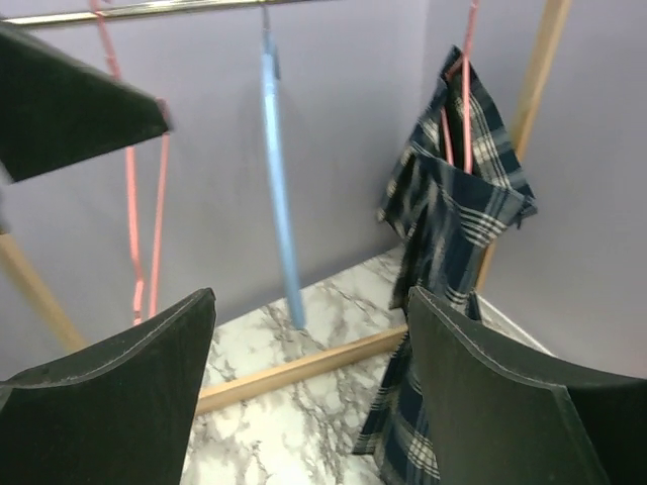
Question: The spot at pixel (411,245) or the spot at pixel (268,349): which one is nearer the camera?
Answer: The spot at pixel (411,245) is nearer the lens.

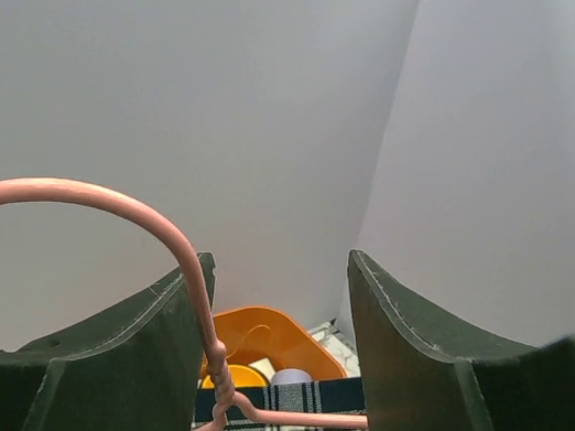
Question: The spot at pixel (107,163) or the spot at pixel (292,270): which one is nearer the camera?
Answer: The spot at pixel (107,163) is nearer the lens.

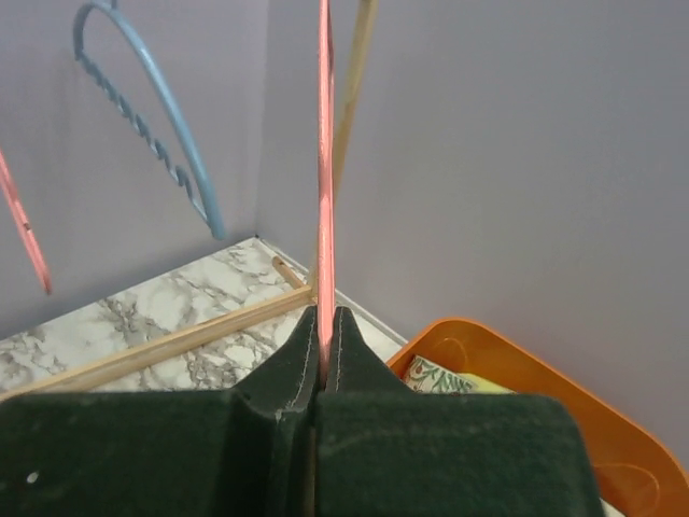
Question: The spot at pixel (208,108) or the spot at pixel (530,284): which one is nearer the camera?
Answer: The spot at pixel (530,284) is nearer the lens.

